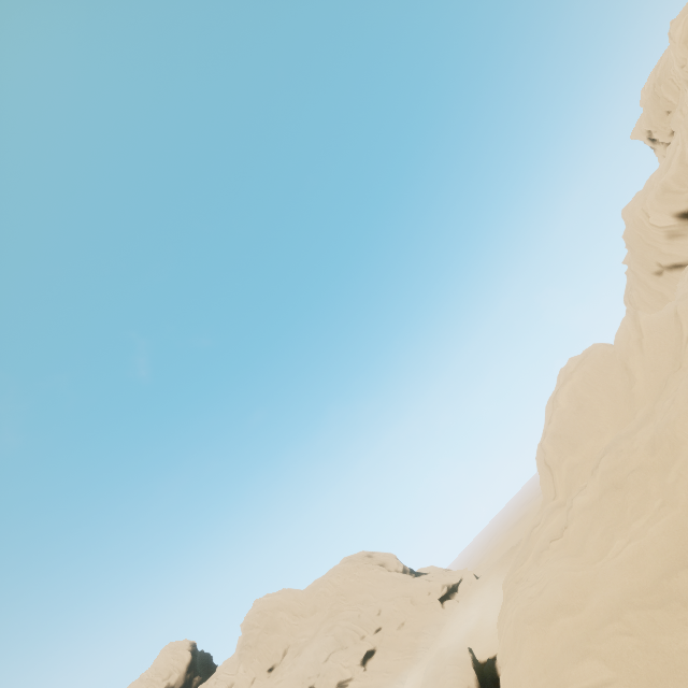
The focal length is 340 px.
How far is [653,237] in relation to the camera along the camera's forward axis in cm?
2597

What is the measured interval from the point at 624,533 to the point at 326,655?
197 ft

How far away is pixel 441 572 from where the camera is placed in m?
67.1

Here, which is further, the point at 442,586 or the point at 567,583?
the point at 442,586

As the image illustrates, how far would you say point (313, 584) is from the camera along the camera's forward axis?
2712 inches

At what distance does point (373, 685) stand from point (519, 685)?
164ft

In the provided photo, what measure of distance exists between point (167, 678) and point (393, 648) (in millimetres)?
49403

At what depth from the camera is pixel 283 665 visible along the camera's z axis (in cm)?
5878

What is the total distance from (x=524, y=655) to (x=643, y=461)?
8684 mm

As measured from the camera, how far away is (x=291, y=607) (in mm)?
66500

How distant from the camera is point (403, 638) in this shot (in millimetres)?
52250

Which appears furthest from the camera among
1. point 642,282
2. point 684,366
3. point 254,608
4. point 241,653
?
point 254,608

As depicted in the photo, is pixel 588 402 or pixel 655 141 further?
pixel 655 141

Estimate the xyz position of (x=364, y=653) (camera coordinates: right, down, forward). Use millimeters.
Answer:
(3152, 46466, 51719)

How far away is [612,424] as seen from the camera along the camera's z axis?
16.3 m

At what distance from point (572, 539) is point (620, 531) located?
253 cm

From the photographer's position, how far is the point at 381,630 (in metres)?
54.8

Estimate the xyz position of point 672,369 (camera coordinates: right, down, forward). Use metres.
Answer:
(13.71, 1.05, 14.36)

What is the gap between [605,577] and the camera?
483 inches

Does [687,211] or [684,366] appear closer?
[684,366]

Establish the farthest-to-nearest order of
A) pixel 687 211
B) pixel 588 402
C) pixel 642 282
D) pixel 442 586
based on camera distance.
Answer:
pixel 442 586 → pixel 642 282 → pixel 687 211 → pixel 588 402

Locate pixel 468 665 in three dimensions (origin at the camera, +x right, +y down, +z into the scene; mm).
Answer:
(11561, 29979, 32031)

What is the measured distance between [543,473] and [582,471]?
7.59ft
